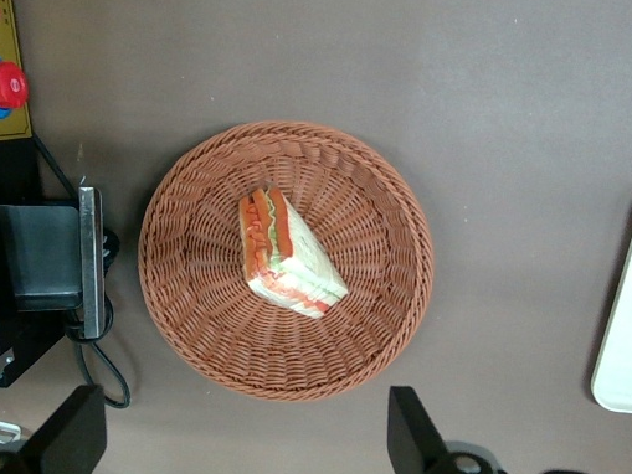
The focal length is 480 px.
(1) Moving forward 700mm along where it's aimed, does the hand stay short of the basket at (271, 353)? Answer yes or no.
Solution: no
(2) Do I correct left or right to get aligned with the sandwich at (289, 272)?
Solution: My answer: right.
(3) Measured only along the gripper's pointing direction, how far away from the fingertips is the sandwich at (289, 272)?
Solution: Roughly 234mm.
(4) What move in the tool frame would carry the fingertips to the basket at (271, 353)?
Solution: Go 3mm to the left, 139mm down and 364mm forward.
